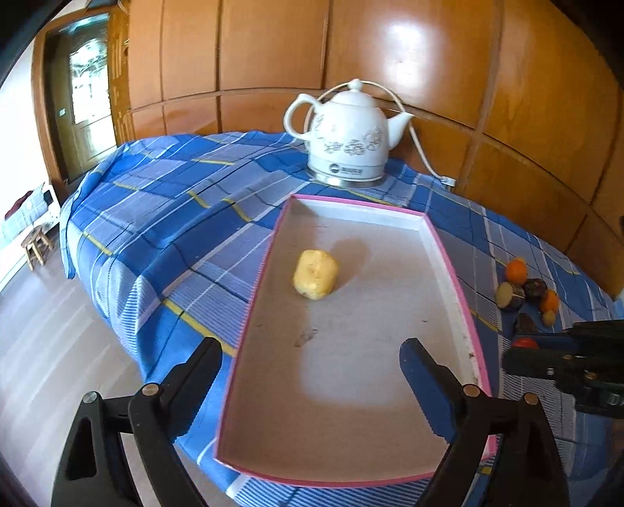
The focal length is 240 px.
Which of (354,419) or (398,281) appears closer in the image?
(354,419)

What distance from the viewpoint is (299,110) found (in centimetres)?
54.8

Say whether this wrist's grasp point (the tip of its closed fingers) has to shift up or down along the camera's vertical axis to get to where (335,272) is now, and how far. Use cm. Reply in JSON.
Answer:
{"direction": "up", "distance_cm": 3.4}

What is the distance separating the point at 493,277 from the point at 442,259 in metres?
0.123

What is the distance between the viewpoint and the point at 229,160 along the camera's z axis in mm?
484

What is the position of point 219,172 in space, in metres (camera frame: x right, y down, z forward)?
(-0.164, -0.181, 0.387)

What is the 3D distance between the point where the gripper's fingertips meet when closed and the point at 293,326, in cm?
6.9

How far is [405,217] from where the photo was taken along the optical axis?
0.303 m

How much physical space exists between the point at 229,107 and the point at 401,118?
571 mm

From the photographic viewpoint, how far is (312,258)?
0.219 metres

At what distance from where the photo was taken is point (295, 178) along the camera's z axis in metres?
0.415

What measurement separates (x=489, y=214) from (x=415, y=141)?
23.0 centimetres

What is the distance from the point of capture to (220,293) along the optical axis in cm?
21.8

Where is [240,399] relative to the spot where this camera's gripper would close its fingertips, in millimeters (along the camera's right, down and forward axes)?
(-48, 52, 12)

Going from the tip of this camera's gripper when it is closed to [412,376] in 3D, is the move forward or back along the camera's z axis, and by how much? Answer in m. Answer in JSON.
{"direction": "back", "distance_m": 0.042}

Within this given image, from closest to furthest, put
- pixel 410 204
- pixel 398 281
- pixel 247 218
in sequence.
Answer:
pixel 398 281, pixel 247 218, pixel 410 204

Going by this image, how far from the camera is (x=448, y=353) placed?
0.182 m

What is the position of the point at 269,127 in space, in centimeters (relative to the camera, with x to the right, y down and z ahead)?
(-12.1, -43.2, 61.9)

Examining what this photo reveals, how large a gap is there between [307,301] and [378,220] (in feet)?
0.543

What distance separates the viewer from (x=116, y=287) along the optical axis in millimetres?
211

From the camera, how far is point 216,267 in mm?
243

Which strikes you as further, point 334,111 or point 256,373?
point 334,111

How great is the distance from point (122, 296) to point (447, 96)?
26.31 inches

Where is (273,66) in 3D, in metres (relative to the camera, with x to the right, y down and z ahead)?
(-0.101, -0.563, 0.473)

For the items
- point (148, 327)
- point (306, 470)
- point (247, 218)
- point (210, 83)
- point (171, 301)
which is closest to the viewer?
point (306, 470)

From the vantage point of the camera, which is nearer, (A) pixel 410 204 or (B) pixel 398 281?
(B) pixel 398 281

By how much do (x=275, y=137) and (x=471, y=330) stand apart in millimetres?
661
